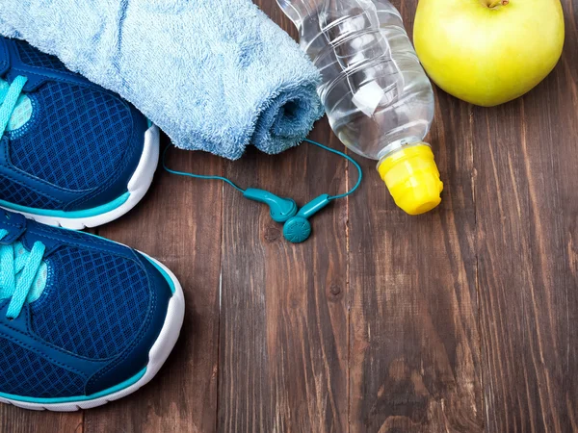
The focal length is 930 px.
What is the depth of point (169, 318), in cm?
53.9
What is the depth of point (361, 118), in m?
0.549
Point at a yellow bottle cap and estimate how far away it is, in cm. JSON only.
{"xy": [412, 178], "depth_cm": 52.0}
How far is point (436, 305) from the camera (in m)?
0.553
